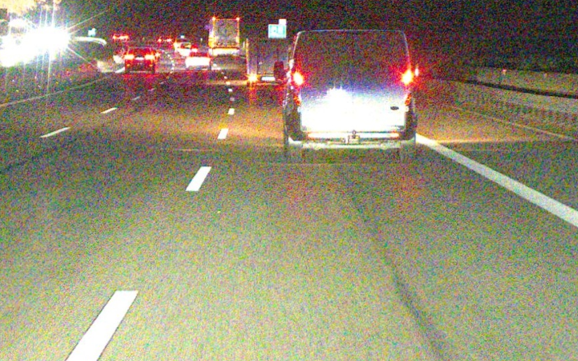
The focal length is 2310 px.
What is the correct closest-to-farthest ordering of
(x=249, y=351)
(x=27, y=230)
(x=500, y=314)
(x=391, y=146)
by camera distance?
(x=249, y=351)
(x=500, y=314)
(x=27, y=230)
(x=391, y=146)

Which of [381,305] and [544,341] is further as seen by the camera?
[381,305]

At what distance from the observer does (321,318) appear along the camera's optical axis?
545 inches

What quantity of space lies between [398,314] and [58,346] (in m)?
2.55

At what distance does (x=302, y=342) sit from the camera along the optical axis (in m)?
12.7

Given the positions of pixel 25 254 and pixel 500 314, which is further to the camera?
pixel 25 254

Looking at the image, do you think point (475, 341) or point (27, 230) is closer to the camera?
point (475, 341)

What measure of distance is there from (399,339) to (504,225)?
28.8ft

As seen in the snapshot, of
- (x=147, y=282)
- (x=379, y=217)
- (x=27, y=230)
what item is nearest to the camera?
(x=147, y=282)

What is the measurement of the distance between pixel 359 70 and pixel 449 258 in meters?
14.8

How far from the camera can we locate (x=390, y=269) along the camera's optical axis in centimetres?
1710

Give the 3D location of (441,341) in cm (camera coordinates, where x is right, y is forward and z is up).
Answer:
(84, 1272, -88)

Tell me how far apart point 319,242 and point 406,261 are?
186 cm

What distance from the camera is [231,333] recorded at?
13.2 metres

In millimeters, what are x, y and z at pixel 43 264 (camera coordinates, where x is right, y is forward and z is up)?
(-1849, 17394, -630)

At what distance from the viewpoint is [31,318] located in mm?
13881

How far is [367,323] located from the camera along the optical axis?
13.7 metres

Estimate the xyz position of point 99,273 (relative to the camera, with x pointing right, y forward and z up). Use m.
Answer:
(-1.37, 16.66, -0.67)

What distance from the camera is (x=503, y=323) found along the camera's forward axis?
1367cm

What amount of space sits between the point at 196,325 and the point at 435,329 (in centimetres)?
140

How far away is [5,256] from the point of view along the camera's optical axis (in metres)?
18.0

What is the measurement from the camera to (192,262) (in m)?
17.6

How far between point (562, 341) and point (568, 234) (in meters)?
7.78
